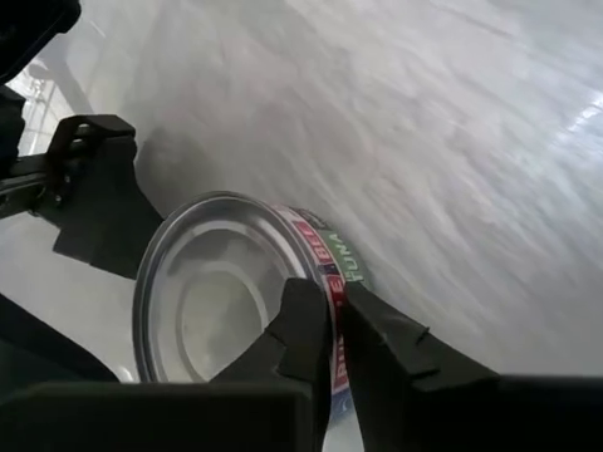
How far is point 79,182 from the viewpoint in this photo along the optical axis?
16.5cm

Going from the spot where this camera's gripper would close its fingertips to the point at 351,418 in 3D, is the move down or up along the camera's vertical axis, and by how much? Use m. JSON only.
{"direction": "down", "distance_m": 0.036}

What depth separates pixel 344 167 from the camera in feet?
0.392

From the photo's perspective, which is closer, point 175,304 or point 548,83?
point 548,83

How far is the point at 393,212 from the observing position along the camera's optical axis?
111mm

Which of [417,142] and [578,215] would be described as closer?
[578,215]

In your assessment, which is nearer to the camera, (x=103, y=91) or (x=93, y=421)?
(x=93, y=421)

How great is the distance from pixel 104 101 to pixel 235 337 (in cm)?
13.8

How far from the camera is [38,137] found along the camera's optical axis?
0.734ft

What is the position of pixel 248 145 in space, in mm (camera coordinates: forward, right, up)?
(140, -19, 28)

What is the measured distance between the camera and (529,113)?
0.094m

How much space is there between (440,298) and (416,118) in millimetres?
47

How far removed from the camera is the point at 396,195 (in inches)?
4.36

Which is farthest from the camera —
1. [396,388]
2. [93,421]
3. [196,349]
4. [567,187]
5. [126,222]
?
[126,222]

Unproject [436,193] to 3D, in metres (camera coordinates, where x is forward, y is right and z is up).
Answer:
(0.105, 0.035, 0.008)

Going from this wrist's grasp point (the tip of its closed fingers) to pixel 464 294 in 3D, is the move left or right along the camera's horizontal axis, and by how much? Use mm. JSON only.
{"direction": "right", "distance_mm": 31}

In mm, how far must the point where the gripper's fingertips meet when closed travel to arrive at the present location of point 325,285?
12

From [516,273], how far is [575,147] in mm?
30

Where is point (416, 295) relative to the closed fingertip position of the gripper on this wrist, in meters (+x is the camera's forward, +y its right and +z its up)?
(-0.003, 0.022, 0.001)

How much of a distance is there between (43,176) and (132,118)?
1.71 inches

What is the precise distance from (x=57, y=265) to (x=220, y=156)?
0.127m

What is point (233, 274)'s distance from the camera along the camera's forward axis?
11.7cm

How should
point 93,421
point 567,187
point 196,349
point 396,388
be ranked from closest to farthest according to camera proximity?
1. point 93,421
2. point 396,388
3. point 567,187
4. point 196,349

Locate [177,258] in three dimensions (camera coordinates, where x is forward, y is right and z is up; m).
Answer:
(0.126, -0.039, -0.010)

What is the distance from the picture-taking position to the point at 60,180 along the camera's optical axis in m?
0.166

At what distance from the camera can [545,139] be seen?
0.092 m
